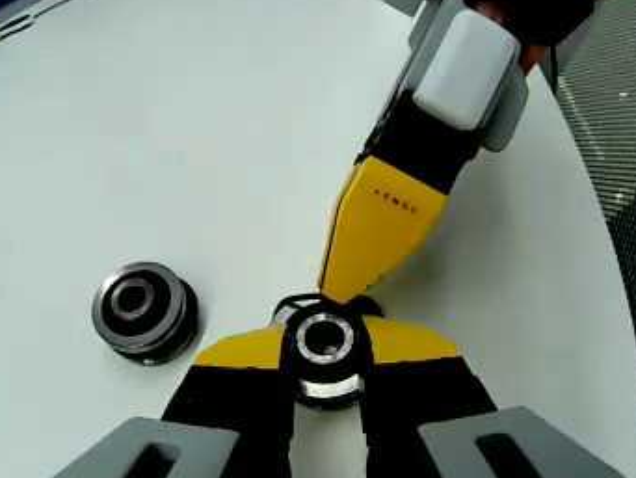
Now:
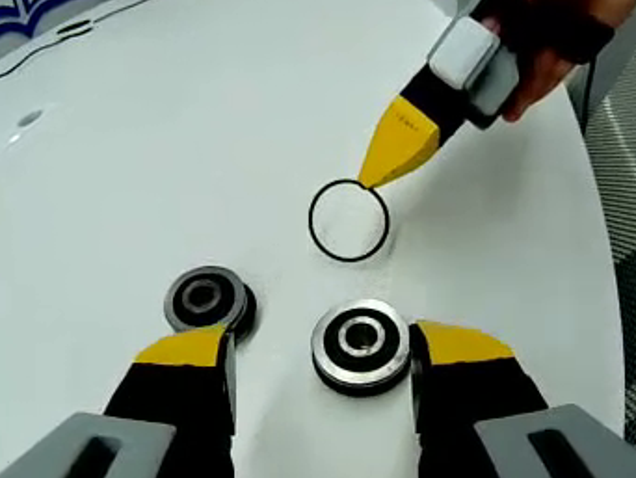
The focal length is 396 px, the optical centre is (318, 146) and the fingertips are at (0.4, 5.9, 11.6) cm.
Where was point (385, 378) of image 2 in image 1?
[355, 387]
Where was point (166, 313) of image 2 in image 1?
[95, 321]
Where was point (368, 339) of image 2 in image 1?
[333, 344]
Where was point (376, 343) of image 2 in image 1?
[342, 348]
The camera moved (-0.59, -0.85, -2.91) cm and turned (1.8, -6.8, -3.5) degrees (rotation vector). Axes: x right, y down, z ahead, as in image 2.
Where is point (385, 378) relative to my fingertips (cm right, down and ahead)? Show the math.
In image 1: (355, 387)
Lens distortion: noticeable, but triangulation still works here
With the camera's turn undone = (355, 387) rotated by (-1.8, 6.8, 3.5) degrees = (389, 412)
Disparity in y = 412 - 378 = 34 px
Pixels from centre = 412 - 146 = 266 px
Depth = (focal length * move down - pixels from centre * move ahead) / disparity = (396 * (-0.85) - 266 * (-2.91)) / 34 = (-336.6 - (-774.06)) / 34 = 437.46 / 34 = 12.9 cm
Right of the camera ≈ 2.5 cm
Down from the camera ≈ 8.7 cm
From the fingertips = (right, down, depth) - fingertips = (2.5, 8.7, 12.9) - (0.4, 5.9, 11.6) = (2.1, 2.8, 1.3) cm
Would closing now pinch that exact spot? no
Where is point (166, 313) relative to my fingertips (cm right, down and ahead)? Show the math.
In image 1: (95, 321)
Lens distortion: too large to triangulate
Depth by eye ≈ 16.6 cm
Right of the camera ≈ -7.2 cm
Down from the camera ≈ 7.9 cm
From the fingertips = (right, down, depth) - fingertips = (-7.2, 7.9, 16.6) - (0.4, 5.9, 11.6) = (-7.6, 2.0, 5.0) cm
Would closing now pinch that exact spot? no
